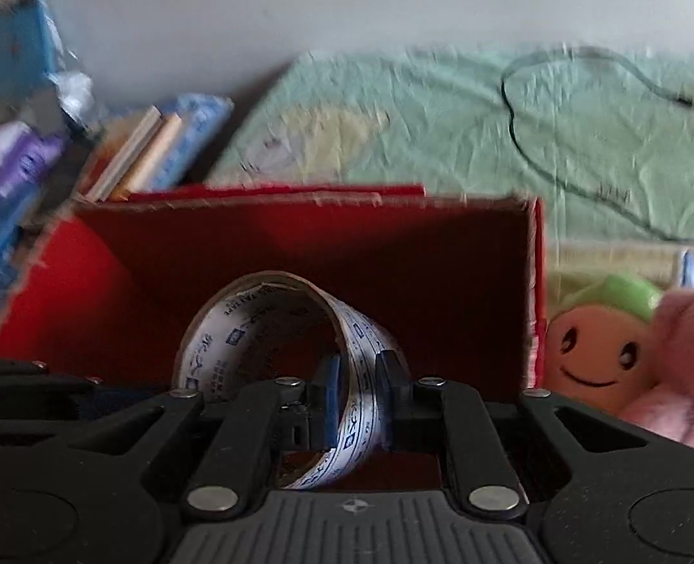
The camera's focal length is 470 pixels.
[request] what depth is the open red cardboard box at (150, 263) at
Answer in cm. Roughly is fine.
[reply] 32
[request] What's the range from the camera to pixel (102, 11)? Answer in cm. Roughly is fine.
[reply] 62
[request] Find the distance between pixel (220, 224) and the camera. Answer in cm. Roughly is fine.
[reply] 26
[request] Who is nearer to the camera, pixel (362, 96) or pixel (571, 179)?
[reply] pixel (571, 179)
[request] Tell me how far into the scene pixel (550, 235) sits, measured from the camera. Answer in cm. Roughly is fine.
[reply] 34
